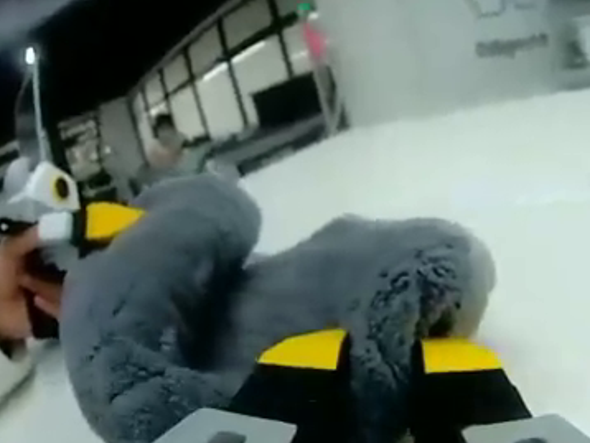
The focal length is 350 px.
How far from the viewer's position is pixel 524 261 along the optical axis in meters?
0.176

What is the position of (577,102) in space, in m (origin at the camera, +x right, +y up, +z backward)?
(0.524, 0.213, -0.472)

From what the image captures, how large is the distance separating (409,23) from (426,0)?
227 mm

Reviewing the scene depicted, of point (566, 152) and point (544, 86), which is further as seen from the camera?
point (544, 86)

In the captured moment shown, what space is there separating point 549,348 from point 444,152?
402 millimetres

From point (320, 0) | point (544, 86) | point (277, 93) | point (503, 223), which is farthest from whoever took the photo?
point (277, 93)

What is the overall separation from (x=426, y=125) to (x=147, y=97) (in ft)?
20.896

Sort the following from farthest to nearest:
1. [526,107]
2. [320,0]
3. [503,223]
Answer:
[320,0]
[526,107]
[503,223]

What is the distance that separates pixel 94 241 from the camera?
0.199 meters

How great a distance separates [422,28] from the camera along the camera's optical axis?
2.169 metres

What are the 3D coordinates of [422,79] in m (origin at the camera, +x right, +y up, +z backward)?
(0.926, 1.049, -2.319)

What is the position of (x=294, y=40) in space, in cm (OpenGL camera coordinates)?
(-7.8, 200.4, -355.9)

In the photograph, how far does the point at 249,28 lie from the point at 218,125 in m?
1.555

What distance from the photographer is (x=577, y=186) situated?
8.70 inches

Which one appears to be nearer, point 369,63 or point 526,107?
point 526,107

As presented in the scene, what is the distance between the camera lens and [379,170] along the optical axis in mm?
495

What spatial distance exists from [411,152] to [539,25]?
2.150m

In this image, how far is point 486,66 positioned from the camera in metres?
2.030

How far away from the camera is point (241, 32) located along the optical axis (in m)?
3.992

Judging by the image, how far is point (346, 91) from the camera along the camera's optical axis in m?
2.633

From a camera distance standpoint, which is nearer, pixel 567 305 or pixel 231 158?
pixel 567 305

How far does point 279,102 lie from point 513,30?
2522mm

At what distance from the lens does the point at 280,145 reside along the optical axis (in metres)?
2.496
